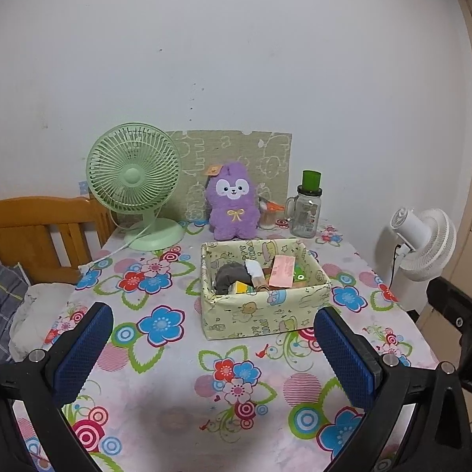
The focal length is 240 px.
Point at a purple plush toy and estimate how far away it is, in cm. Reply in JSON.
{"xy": [229, 192], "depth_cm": 64.8}
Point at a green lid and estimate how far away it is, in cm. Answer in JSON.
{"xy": [311, 179], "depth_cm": 60.0}
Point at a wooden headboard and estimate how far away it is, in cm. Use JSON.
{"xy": [15, 223], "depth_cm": 72.8}
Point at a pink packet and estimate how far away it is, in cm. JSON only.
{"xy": [282, 272], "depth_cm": 40.5}
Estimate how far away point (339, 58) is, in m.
0.54
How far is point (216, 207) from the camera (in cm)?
65.5
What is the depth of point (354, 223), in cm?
80.3
